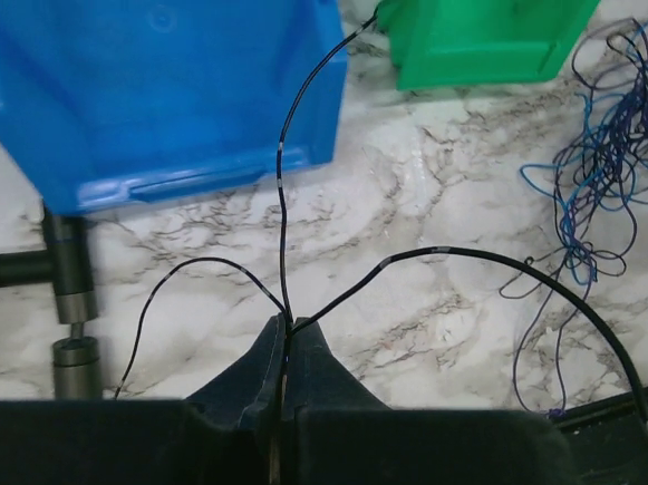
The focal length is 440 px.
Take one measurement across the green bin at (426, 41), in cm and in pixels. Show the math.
Real size ≈ 12.0 cm
Edge pixels: (390, 45), (572, 45)
Apparent size = 572 − 390 = 182 px
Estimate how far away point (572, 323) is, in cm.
36.5
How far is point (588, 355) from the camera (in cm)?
37.1
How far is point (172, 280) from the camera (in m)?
0.290
